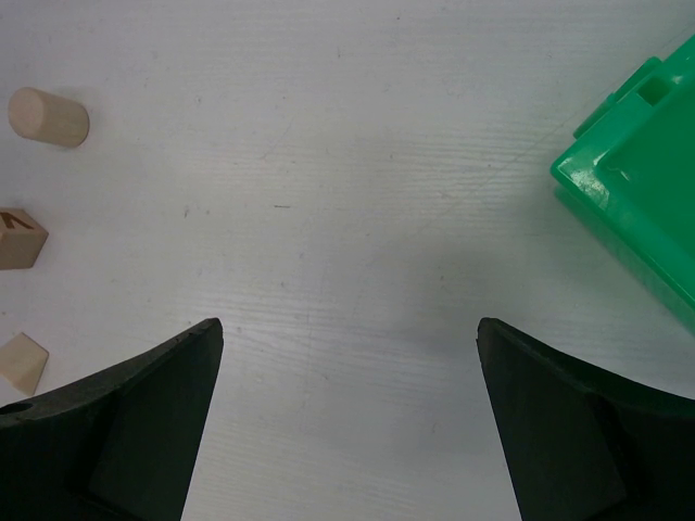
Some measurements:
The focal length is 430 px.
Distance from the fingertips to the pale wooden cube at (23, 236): 242 millimetres.
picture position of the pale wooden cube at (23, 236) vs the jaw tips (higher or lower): Higher.
